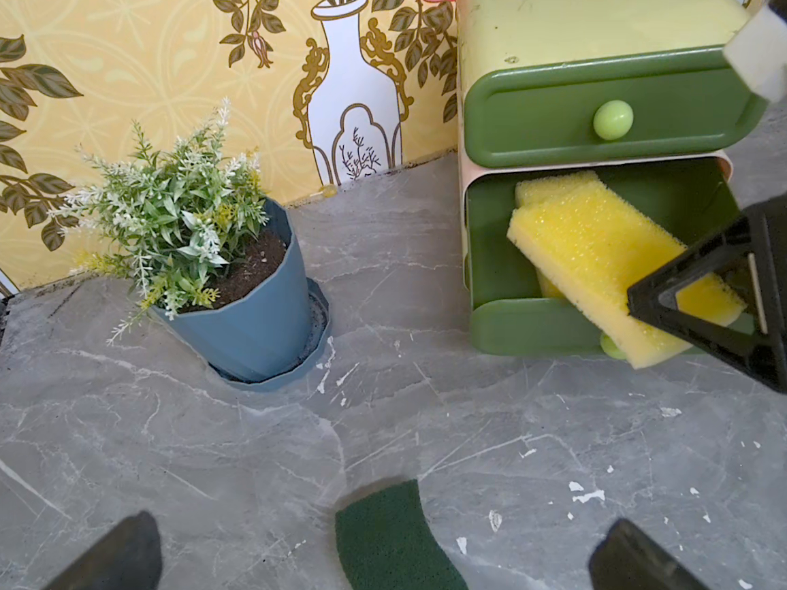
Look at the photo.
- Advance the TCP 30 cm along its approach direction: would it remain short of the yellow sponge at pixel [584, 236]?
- No
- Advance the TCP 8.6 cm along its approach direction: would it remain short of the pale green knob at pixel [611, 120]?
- Yes
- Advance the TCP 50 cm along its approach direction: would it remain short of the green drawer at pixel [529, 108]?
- No
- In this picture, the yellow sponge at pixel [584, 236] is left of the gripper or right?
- From what I can see, right.
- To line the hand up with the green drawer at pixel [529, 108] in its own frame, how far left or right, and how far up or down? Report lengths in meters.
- The sideways and vertical offset from the gripper's axis to the green drawer at pixel [529, 108] is 0.097 m to the right and 0.053 m up.
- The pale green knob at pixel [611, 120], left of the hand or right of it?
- Right, I think.
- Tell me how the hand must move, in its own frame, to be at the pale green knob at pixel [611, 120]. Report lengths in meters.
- Move the gripper 0.141 m to the right, 0.049 m up and 0.214 m forward.
